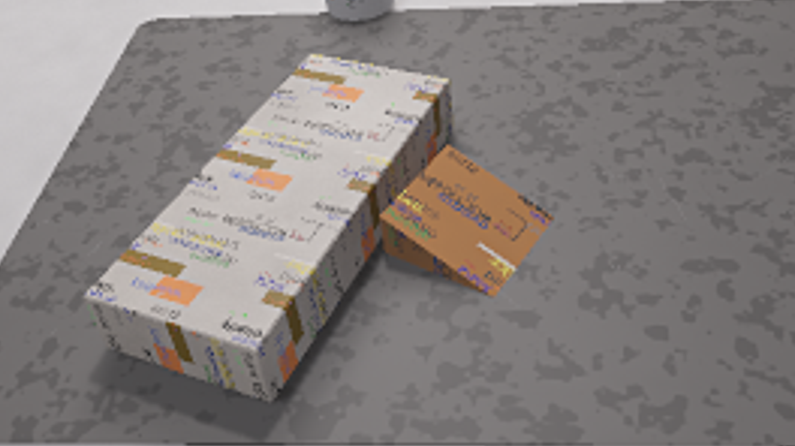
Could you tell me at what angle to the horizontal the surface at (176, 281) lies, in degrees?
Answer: 0°
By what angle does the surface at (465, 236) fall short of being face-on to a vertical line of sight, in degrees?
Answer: 22°
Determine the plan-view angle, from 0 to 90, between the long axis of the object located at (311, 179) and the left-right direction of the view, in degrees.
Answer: 65°
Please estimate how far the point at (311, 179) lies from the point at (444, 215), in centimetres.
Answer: 5.8 centimetres
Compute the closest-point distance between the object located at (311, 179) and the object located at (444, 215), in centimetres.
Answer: 0.5 centimetres
